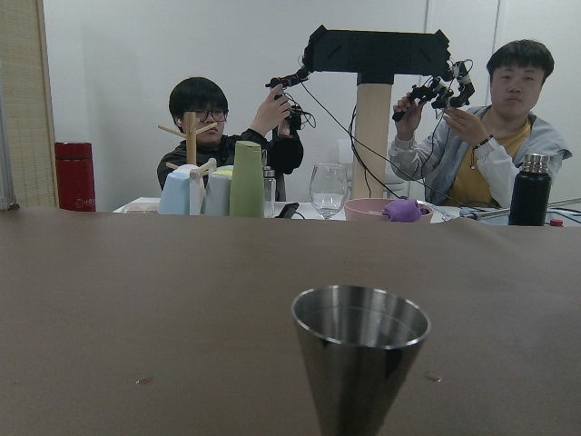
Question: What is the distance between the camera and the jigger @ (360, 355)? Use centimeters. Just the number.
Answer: 12.7

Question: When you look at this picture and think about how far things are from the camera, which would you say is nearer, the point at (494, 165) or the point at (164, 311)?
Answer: point at (164, 311)

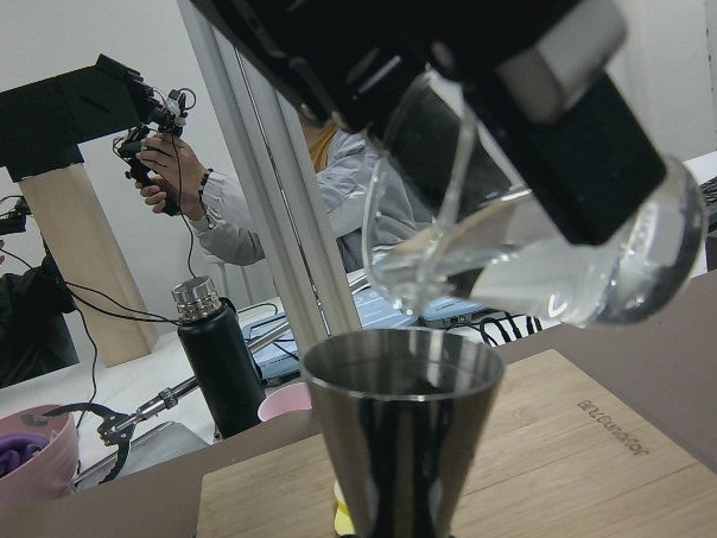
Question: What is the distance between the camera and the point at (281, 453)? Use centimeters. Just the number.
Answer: 46.9

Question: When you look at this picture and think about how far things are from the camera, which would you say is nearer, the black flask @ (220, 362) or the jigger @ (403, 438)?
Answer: jigger

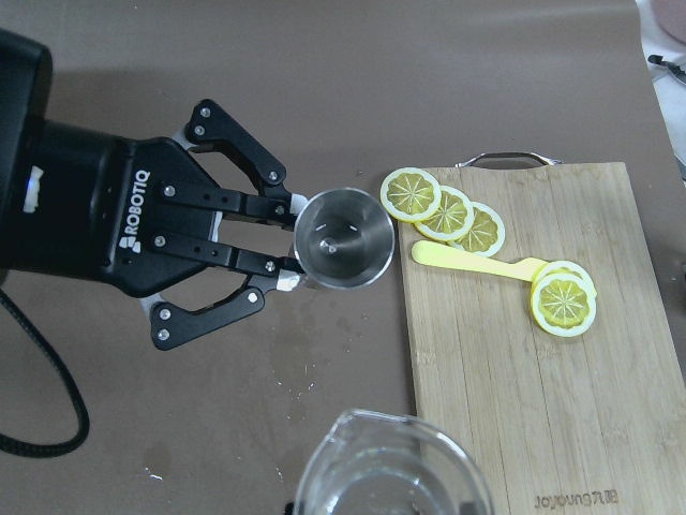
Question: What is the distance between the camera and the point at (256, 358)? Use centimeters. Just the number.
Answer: 43.9

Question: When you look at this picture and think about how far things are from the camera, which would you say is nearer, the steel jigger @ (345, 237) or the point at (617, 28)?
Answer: steel jigger @ (345, 237)

